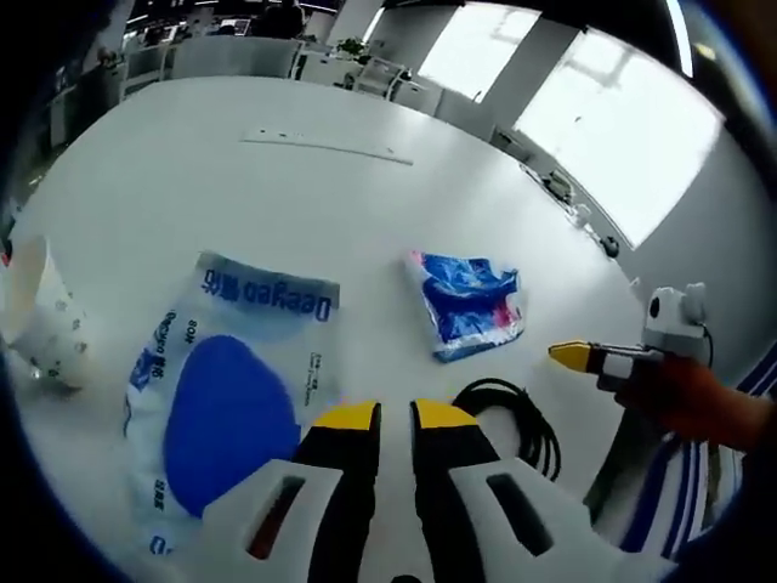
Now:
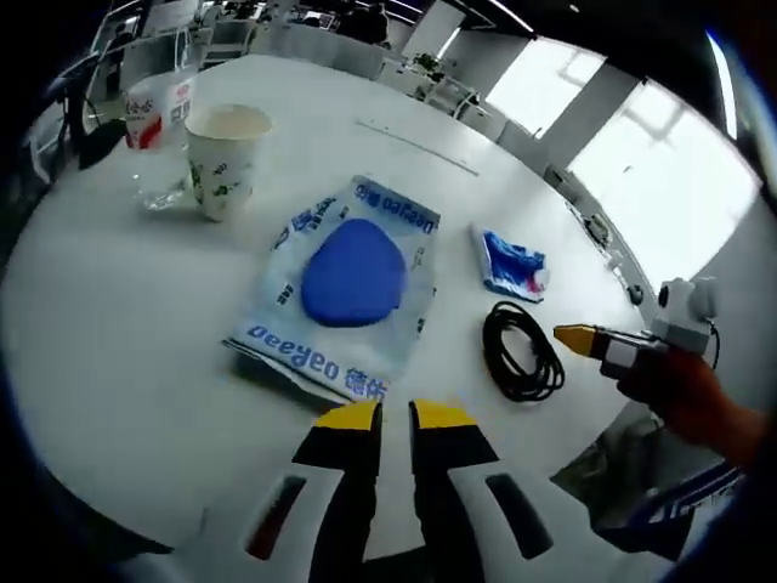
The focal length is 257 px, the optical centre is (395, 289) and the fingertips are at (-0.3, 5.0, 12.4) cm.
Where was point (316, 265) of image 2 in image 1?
[173, 443]
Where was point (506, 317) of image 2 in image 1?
[479, 398]
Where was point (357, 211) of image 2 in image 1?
[208, 323]
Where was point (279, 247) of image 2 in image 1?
[127, 431]
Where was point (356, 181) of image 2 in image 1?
[202, 265]
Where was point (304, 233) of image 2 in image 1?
[150, 390]
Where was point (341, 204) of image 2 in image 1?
[185, 319]
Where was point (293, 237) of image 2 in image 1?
[136, 410]
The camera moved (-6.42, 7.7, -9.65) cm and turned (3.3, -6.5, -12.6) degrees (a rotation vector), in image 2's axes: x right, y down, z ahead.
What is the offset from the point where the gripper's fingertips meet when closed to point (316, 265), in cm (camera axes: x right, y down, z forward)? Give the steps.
Same point in image 1: (173, 443)
Lens distortion: too large to triangulate
Depth ~ 18.1 cm
Right of the camera ~ -5.8 cm
Down from the camera ~ -1.8 cm
Offset = (right, down, depth) - fingertips = (-5.8, -1.8, 18.1) - (-0.3, 5.0, 12.4) = (-5.5, -6.8, 5.7) cm
Would the fingertips close on that exact spot? no
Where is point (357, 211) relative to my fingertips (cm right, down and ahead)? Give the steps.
Same point in image 1: (208, 323)
Lens distortion: too large to triangulate
Depth ~ 23.4 cm
Right of the camera ~ -3.6 cm
Down from the camera ~ -7.4 cm
Offset = (right, down, depth) - fingertips = (-3.6, -7.4, 23.4) - (-0.3, 5.0, 12.4) = (-3.3, -12.4, 11.0) cm
Would the fingertips close on that exact spot? no
